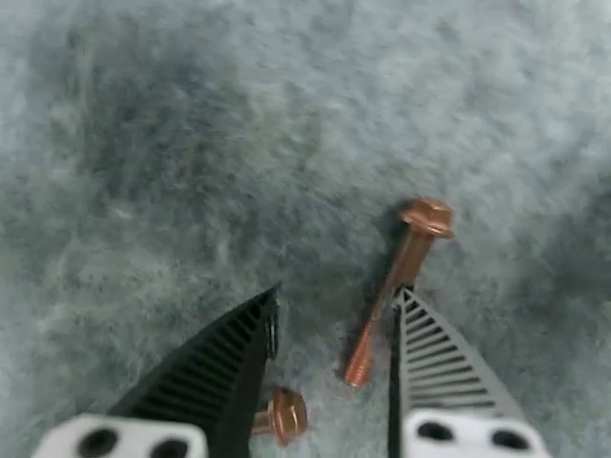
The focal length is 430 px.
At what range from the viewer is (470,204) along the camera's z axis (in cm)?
14.5

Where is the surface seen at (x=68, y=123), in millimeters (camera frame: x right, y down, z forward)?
(-88, -39, 160)

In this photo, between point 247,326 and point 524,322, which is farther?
point 524,322

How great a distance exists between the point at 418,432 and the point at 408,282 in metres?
0.078

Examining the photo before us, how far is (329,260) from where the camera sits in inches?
6.07

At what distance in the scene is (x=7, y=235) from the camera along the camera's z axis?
0.561ft

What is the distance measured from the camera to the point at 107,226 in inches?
6.47

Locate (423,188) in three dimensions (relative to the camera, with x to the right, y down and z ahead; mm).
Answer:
(40, -14, 146)

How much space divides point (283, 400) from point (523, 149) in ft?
0.389

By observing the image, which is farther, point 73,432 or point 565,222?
point 565,222

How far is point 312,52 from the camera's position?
0.474 feet

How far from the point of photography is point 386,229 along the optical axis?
0.150 m

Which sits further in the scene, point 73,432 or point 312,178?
point 312,178

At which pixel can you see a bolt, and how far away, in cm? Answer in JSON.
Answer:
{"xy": [406, 258], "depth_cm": 14.4}

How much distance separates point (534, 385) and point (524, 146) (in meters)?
0.083

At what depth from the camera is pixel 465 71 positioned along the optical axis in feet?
0.457

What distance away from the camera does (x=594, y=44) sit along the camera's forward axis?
13.3cm

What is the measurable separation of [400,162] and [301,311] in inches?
2.53
